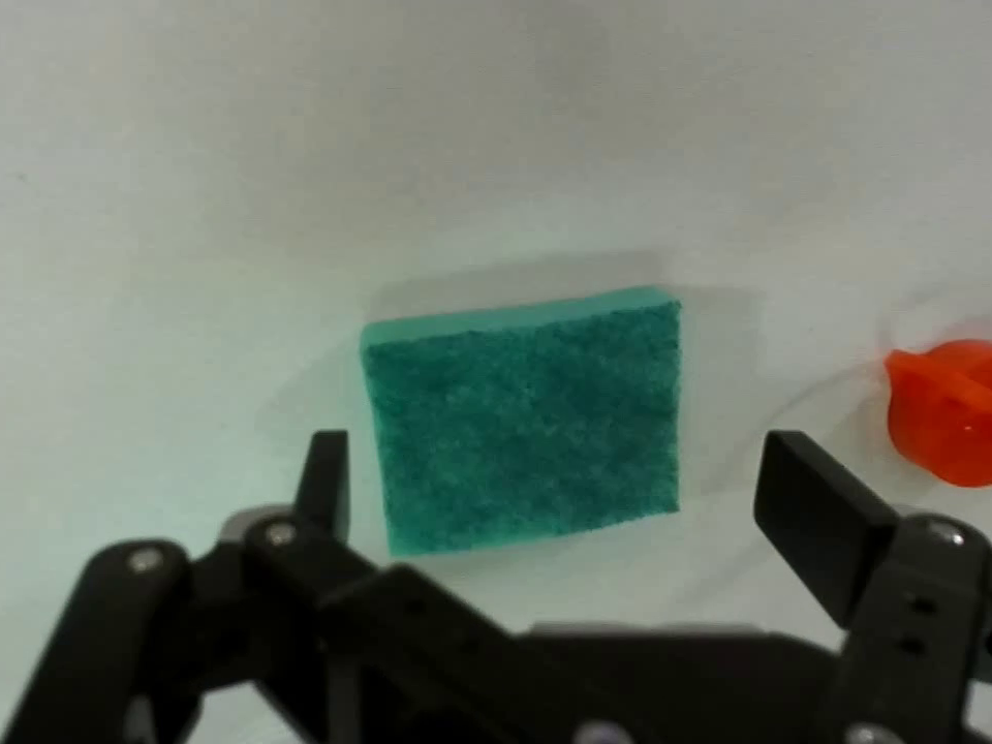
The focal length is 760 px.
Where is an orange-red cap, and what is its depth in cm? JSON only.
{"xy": [970, 412], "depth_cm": 21.1}
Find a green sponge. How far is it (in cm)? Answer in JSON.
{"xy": [527, 425], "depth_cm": 19.5}
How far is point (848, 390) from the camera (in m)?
0.226
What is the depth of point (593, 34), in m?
0.188
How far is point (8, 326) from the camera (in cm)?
19.7
